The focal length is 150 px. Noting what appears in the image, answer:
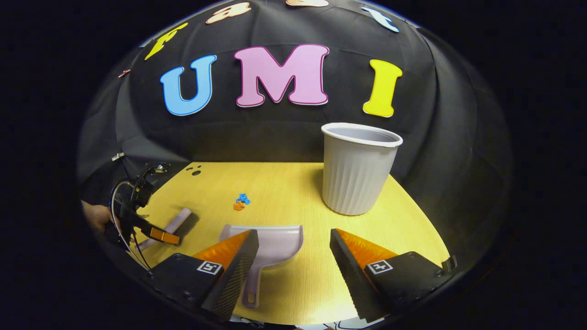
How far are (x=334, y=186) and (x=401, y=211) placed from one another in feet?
0.857

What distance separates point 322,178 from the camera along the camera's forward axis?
1.944 feet

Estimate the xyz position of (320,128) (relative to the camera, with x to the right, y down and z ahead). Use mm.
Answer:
(110, -196, 595)

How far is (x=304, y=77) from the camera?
449 mm

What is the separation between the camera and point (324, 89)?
48.0 centimetres

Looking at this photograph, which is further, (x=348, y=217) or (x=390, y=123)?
(x=390, y=123)

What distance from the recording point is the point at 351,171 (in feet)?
0.998

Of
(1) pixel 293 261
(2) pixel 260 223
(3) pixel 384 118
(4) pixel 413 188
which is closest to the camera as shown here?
(1) pixel 293 261

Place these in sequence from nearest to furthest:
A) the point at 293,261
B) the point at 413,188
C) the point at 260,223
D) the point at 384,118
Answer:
the point at 293,261 → the point at 260,223 → the point at 384,118 → the point at 413,188

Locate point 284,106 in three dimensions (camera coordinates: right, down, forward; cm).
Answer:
(-3.9, -27.9, 53.2)

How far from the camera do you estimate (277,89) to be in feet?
1.587

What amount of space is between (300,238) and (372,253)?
26.1 centimetres

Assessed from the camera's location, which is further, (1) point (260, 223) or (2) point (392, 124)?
(2) point (392, 124)

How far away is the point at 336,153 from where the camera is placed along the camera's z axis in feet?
1.024

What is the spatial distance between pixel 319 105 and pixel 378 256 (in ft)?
1.891

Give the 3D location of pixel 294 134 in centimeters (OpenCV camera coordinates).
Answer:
(-0.1, -16.6, 62.1)

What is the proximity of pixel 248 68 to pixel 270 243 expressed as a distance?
2.154 feet

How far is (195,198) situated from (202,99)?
46.5 cm

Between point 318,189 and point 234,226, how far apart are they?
1.044ft

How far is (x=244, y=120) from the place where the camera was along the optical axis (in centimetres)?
57.0

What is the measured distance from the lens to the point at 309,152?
0.679m

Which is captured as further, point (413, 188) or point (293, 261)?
point (413, 188)

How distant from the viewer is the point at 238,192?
50.6cm
